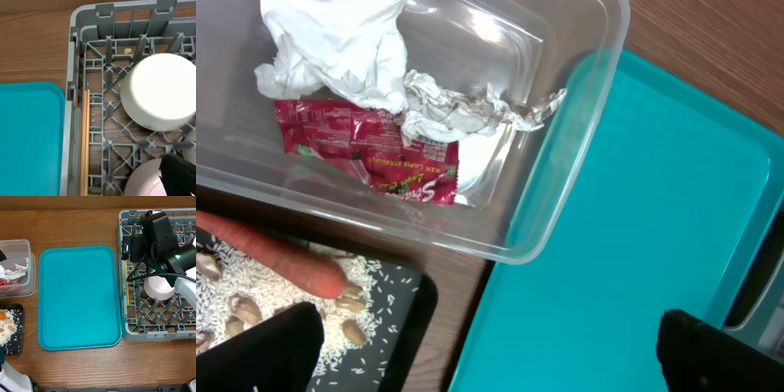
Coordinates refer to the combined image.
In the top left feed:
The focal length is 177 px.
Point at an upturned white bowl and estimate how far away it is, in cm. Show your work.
Position in the image: (163, 90)
Edge pixels: (135, 121), (190, 61)
Span in pixels = √((190 − 135)² + (121 − 61)²) = 81 px
Physical span ≈ 11.1 cm
Depth = focal length × physical span / span in pixels = 177 × 11.1 / 81 = 24.3 cm
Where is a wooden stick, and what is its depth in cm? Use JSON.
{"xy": [84, 142], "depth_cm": 29.2}
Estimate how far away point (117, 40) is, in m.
0.350
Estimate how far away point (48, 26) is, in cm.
41.7
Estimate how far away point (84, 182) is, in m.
0.277
